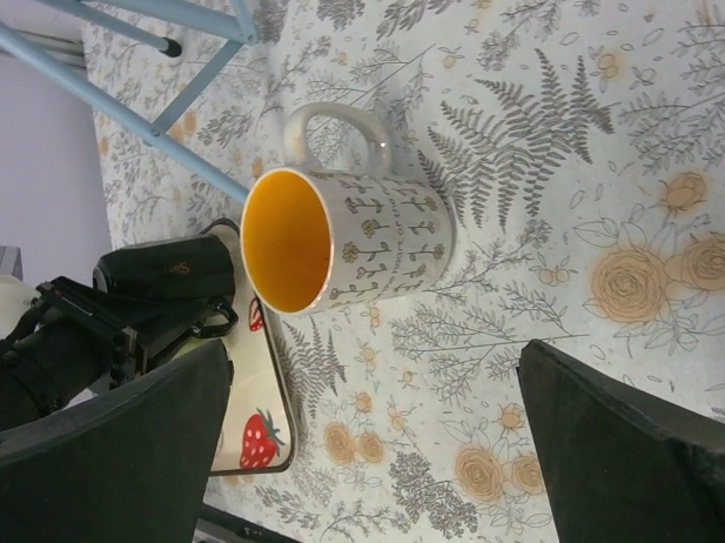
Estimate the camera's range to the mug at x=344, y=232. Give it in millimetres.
~275 millimetres.
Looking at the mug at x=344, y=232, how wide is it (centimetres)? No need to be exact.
~13 centimetres.
